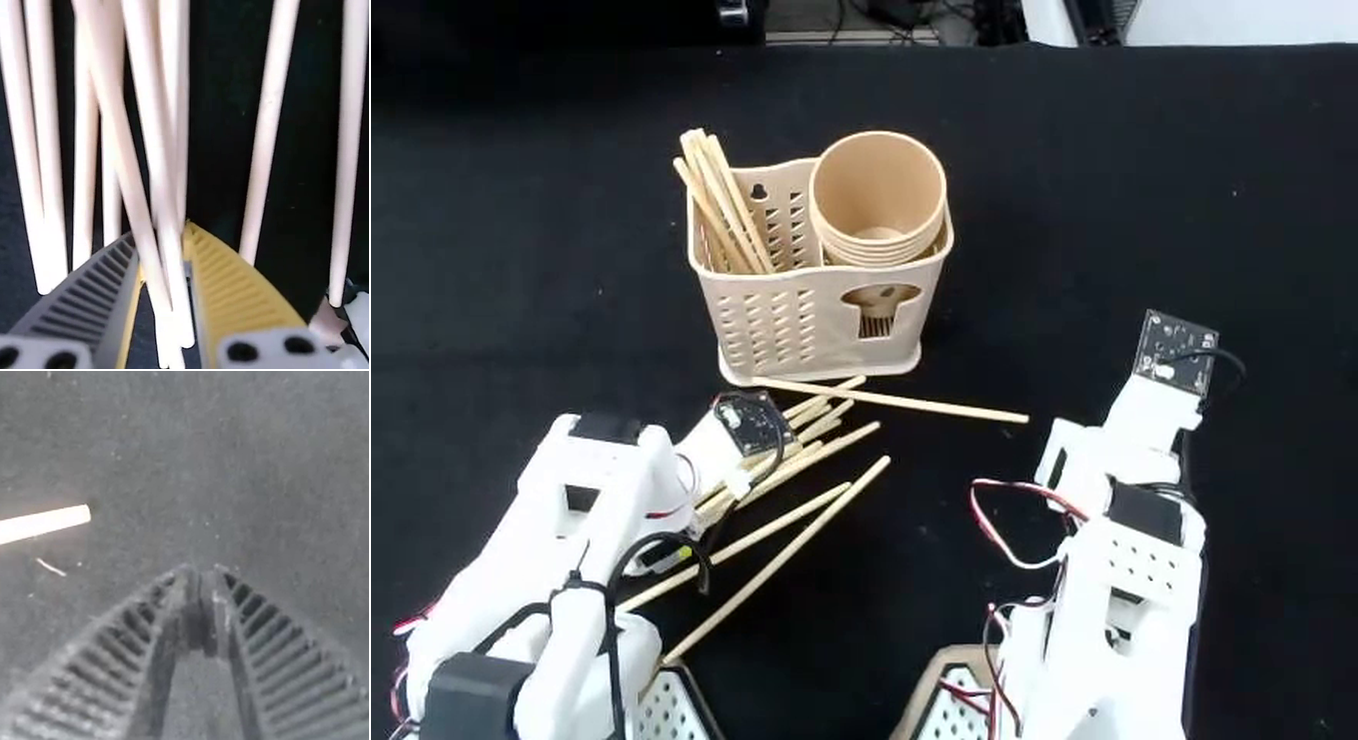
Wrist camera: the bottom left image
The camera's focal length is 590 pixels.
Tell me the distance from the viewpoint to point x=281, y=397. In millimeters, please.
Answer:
150 millimeters.
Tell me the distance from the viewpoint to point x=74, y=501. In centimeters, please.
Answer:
15.7 centimeters.
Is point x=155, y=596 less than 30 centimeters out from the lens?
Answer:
Yes.
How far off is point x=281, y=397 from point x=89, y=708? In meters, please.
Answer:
0.094 meters.
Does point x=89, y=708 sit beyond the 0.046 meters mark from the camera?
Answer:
Yes.
